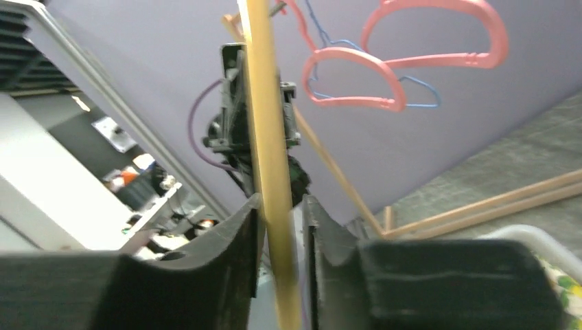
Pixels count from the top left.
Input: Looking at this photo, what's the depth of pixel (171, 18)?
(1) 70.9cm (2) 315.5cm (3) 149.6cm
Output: (1)
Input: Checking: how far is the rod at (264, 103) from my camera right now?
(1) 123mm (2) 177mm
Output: (1)
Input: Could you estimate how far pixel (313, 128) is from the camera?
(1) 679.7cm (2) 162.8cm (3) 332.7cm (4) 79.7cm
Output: (4)
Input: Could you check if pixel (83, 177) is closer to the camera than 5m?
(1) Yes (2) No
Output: (1)
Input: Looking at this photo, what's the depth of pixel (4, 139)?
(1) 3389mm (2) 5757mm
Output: (1)
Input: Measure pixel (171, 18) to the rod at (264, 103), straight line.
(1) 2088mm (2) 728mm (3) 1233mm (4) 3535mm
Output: (2)
